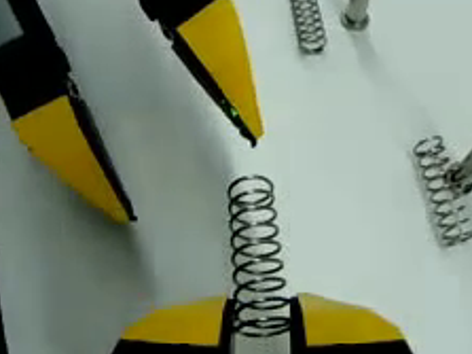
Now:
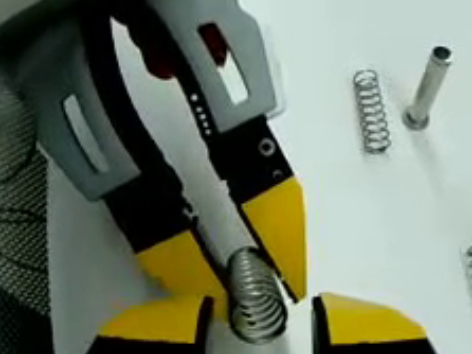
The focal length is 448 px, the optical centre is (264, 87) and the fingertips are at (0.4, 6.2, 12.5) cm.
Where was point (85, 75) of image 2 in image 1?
out of view
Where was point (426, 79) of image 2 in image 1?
out of view
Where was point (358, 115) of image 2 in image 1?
[292, 17]
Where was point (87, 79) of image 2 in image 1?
out of view
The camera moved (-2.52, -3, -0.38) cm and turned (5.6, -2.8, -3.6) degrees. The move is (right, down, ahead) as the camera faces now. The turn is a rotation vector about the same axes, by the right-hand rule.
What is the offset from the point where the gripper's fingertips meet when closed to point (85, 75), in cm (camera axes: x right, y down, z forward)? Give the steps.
Match in image 1: out of view, so can't triangulate
Depth by eye: about 13.2 cm
Right of the camera: about -5.6 cm
Down from the camera: about -0.4 cm
Offset = (right, down, depth) - fingertips = (-5.6, -0.4, 13.2) - (0.4, 6.2, 12.5) = (-6.0, -6.6, 0.7) cm
If I closed now, would that point be between the fingertips? no
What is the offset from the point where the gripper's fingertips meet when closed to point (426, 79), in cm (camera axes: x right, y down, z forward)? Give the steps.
Match in image 1: out of view, so can't triangulate
Depth by eye: about 22.7 cm
Right of the camera: about 8.6 cm
Down from the camera: about -0.4 cm
Offset = (right, down, depth) - fingertips = (8.6, -0.4, 22.7) - (0.4, 6.2, 12.5) = (8.2, -6.6, 10.2) cm
If I closed now, would that point be between the fingertips? no
